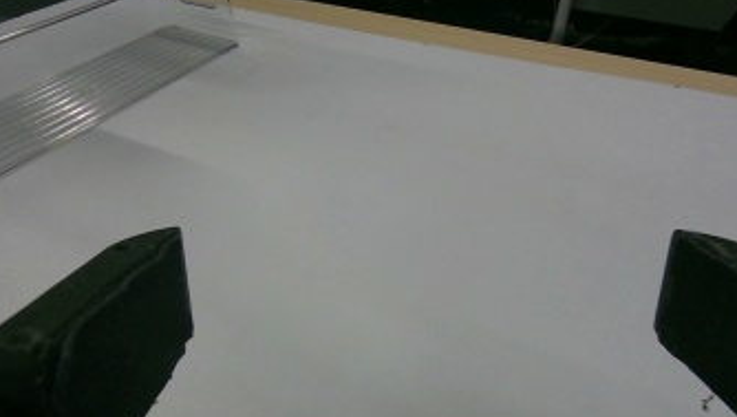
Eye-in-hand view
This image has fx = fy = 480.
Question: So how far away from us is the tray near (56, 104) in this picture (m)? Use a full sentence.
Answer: From the viewpoint of this photo, the tray near (56, 104) is 0.361 metres away.

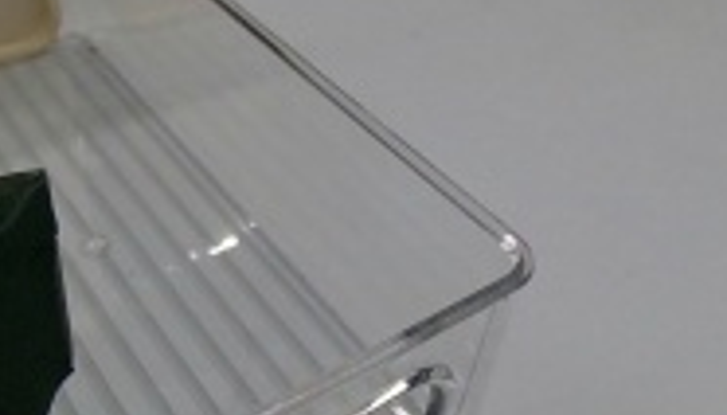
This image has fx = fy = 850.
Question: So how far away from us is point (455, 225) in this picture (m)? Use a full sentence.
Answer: From the viewpoint of this photo, point (455, 225) is 0.190 metres away.

